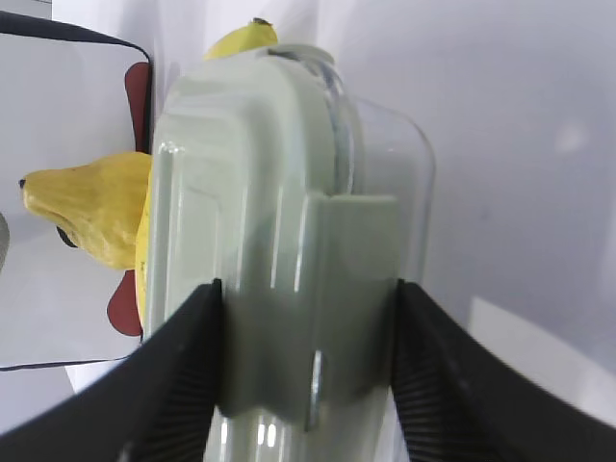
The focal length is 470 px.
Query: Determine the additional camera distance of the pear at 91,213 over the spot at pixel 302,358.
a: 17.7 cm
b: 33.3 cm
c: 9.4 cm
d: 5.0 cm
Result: a
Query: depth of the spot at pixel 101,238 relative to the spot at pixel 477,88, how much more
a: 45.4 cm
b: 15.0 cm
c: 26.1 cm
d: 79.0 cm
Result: b
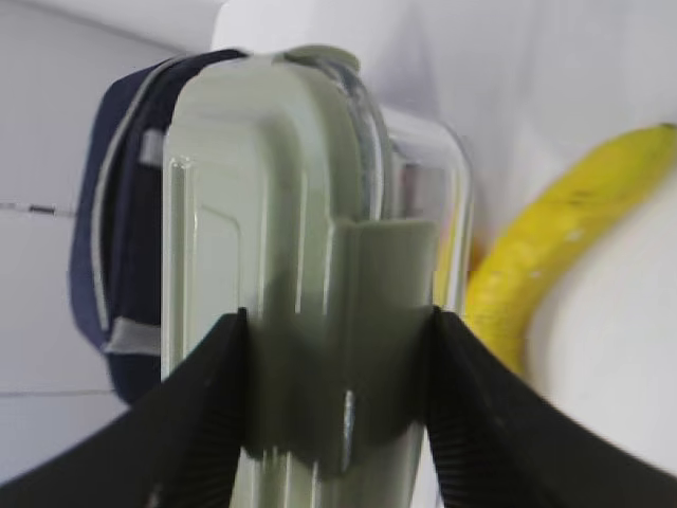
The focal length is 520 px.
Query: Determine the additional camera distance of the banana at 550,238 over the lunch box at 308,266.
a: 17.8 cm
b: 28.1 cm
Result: a
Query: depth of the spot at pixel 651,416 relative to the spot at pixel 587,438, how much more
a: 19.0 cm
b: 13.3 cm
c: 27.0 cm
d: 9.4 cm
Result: a
